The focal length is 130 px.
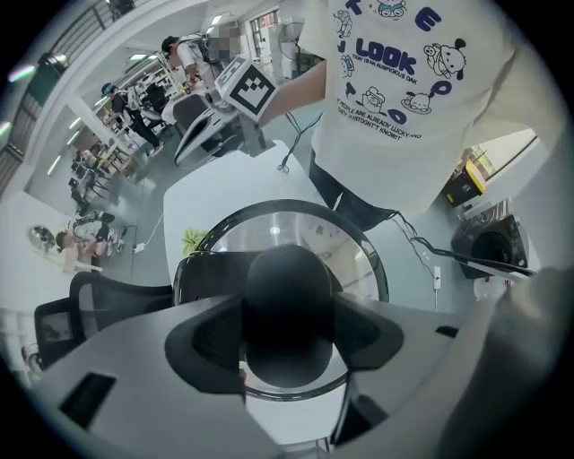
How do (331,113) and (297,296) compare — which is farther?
(331,113)

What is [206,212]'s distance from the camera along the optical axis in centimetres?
42.0

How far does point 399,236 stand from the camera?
3.521 ft

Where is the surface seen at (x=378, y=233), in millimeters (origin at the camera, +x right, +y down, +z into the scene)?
(850, 62, 1096)

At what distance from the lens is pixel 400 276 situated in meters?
0.976

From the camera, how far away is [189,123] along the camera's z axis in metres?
1.108

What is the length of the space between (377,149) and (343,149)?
2.79 inches

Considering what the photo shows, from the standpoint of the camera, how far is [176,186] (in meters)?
0.484

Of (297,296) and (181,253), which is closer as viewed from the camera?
(297,296)

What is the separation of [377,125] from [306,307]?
0.294 m

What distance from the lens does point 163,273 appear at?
4.270ft

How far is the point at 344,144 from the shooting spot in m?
0.249

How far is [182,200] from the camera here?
451 millimetres

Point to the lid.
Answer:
(346, 228)

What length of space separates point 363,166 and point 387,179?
0.188 feet

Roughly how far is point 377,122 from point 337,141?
9.2cm

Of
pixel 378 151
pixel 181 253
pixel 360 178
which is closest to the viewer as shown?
pixel 378 151

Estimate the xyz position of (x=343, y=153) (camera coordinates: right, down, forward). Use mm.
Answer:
(127, -161, 267)
